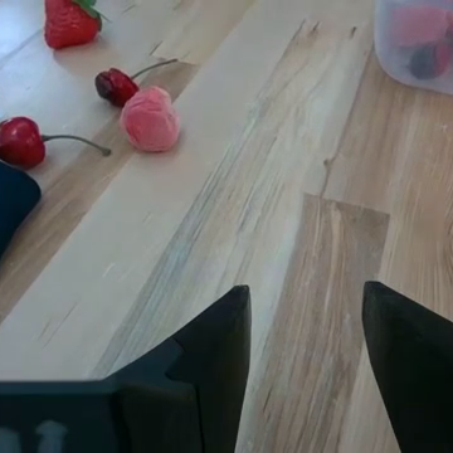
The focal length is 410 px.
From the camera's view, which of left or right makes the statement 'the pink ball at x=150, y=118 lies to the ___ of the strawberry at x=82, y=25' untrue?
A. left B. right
A.
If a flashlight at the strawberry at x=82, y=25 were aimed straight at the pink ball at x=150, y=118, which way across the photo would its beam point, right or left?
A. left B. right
B.
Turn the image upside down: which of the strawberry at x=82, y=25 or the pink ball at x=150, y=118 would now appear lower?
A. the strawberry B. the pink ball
A.
